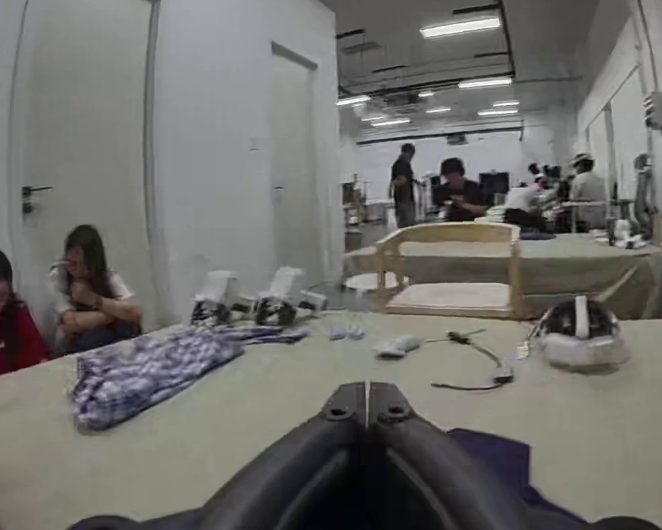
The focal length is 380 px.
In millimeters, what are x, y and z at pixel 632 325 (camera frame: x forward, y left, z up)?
(840, -827, -190)

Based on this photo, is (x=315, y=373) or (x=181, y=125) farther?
(x=181, y=125)

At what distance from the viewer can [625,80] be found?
3.675 meters

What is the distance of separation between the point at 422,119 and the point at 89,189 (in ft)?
22.627

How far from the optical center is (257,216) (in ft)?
9.781

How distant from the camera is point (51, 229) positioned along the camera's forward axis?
1.608m

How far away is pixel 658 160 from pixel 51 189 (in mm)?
5202

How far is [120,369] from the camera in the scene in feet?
2.421

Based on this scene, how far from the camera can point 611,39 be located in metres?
3.944

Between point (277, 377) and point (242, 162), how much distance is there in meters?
2.281

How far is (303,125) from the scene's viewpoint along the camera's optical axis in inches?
142.12

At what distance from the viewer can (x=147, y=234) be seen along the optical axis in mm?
2162

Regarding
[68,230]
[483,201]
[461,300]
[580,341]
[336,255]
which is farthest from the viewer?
[336,255]

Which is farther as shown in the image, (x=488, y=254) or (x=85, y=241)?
(x=488, y=254)

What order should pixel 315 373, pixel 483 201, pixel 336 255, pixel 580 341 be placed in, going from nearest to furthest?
pixel 580 341 → pixel 315 373 → pixel 483 201 → pixel 336 255

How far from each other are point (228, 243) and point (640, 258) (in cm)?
264.6

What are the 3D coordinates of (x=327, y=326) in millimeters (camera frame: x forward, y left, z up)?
(1179, 13, -189)

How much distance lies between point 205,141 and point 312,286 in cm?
187.0

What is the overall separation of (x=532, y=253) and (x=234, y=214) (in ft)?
6.724

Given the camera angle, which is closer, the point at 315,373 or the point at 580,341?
the point at 580,341

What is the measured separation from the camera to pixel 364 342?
101.1 cm

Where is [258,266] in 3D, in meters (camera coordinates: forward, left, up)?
(3.024, 0.577, -0.013)

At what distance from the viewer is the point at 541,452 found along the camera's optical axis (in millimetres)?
461
